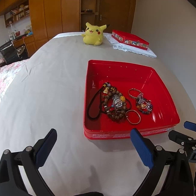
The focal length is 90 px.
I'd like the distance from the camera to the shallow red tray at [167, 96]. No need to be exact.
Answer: 23 centimetres
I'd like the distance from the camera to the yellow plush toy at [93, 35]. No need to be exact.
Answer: 46 centimetres
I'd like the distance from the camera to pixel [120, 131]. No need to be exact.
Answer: 15 centimetres
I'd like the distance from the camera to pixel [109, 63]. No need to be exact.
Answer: 29 centimetres
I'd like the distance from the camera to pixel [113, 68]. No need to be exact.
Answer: 31 centimetres
